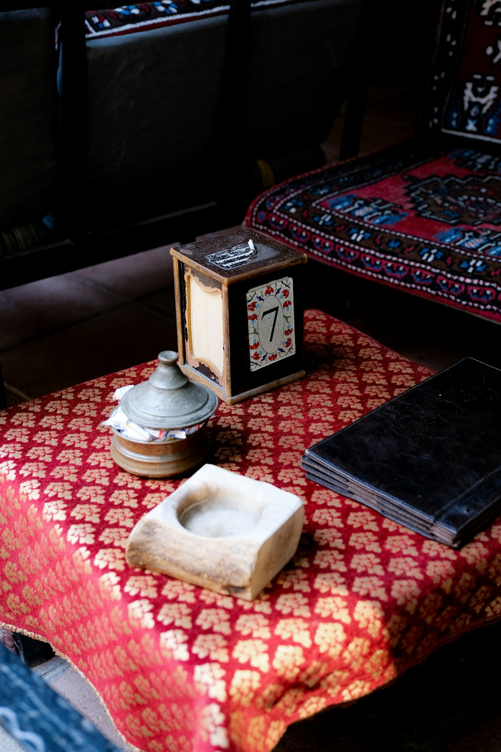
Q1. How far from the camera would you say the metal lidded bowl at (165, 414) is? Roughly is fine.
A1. about 1050 mm

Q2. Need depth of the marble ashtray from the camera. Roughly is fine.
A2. about 982 mm

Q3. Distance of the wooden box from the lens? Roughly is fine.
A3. about 1169 mm

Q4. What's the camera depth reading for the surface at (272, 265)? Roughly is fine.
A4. about 1177 mm

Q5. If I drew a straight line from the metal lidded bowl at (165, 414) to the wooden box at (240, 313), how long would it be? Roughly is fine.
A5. about 163 mm

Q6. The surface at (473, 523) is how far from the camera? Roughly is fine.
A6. about 1013 mm

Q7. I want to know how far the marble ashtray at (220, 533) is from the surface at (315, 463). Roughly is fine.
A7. about 140 mm

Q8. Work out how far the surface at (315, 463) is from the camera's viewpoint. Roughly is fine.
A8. about 1085 mm

